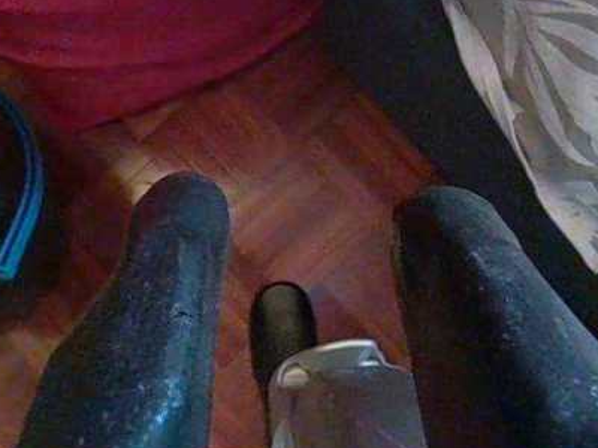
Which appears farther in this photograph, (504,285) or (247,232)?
(247,232)

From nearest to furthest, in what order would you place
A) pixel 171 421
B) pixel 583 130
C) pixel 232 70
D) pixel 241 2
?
pixel 171 421 < pixel 583 130 < pixel 241 2 < pixel 232 70

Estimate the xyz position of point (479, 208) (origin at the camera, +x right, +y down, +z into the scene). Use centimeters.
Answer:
(2.8, -0.3, 9.5)

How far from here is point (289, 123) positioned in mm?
675

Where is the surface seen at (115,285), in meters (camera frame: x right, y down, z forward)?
(-0.022, 0.007, 0.070)

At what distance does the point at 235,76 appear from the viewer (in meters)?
0.67

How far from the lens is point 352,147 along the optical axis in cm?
67.9

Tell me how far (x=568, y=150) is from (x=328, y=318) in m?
0.33

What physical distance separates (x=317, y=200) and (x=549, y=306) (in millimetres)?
605

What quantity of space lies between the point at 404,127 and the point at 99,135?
0.34 meters

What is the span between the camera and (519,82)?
1.349 ft

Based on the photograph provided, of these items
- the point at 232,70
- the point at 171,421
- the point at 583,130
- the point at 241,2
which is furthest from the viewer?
the point at 232,70

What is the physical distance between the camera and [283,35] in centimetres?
63.5

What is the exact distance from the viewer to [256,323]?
649 millimetres

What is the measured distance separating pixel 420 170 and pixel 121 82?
0.34m

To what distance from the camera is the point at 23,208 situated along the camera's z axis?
40.5 centimetres

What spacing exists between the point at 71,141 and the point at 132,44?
201 mm

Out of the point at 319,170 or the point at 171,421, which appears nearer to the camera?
the point at 171,421

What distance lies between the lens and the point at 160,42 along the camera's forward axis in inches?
20.31

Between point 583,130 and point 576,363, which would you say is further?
point 583,130

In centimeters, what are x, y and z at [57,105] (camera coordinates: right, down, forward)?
(-23.9, -11.7, 57.6)

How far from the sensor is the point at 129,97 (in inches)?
23.51
